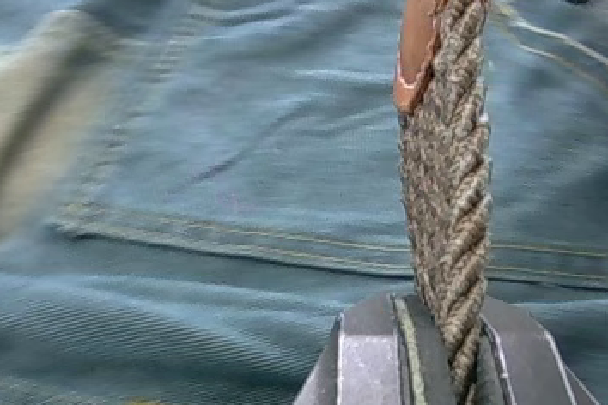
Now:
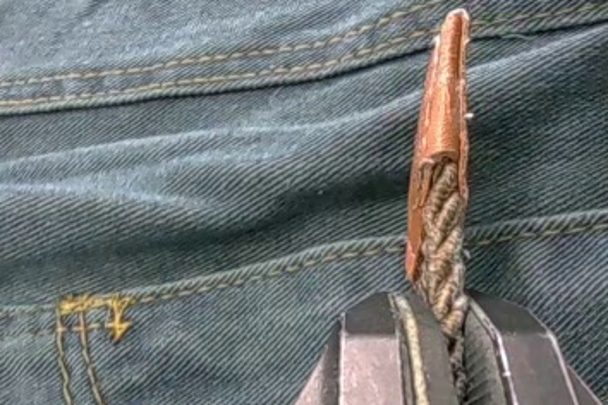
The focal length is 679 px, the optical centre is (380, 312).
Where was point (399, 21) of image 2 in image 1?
hidden
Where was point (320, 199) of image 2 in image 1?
hidden
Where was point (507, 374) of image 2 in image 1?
on the gripper
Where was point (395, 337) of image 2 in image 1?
on the gripper
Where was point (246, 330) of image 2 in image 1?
out of view
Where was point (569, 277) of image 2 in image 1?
out of view
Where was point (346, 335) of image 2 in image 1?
on the gripper
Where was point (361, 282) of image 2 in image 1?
out of view
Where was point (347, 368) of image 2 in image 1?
on the gripper
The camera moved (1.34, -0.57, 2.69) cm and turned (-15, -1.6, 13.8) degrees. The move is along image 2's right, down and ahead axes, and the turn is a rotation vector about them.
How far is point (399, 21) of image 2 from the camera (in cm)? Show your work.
Same point in image 1: hidden, so can't triangulate
Depth by eye ≈ 14.5 cm
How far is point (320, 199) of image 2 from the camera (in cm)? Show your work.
Same point in image 1: hidden, so can't triangulate
Depth by eye ≈ 13.4 cm
